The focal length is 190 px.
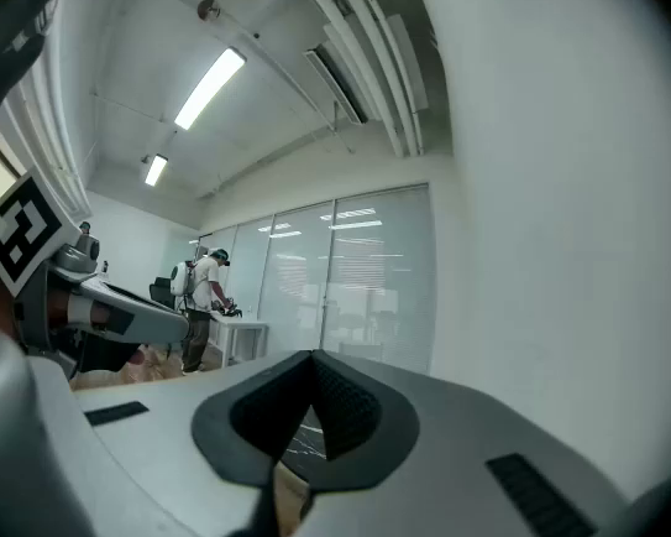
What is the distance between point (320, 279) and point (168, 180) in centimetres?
453.2

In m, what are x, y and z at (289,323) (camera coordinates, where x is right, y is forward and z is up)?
(-0.552, 2.202, -0.681)

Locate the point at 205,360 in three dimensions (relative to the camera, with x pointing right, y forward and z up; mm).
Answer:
(-1905, 2264, -1416)

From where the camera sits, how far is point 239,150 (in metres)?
2.62

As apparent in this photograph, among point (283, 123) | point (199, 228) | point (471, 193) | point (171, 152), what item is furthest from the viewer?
point (199, 228)

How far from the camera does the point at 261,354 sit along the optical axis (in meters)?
2.29

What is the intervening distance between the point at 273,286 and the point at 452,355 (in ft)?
7.13

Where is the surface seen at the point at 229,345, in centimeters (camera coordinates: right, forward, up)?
(-121.0, 188.2, -91.5)

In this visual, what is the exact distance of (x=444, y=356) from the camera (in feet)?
4.46

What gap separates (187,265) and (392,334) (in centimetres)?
246.1

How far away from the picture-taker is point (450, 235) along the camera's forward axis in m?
1.52

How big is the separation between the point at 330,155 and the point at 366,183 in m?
0.86

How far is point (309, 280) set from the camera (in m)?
2.20

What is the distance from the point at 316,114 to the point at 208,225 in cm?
388.4

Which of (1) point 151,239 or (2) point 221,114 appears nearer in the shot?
(2) point 221,114

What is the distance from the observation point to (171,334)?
0.410ft

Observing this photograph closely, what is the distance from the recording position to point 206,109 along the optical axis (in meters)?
1.71

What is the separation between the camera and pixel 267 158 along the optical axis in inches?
121.98

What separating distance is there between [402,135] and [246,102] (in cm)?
202.3

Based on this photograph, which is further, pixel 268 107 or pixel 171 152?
pixel 171 152

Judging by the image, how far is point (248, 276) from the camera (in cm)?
280.3

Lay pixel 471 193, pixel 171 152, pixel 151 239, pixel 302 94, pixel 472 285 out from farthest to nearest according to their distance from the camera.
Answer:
pixel 151 239
pixel 171 152
pixel 302 94
pixel 472 285
pixel 471 193
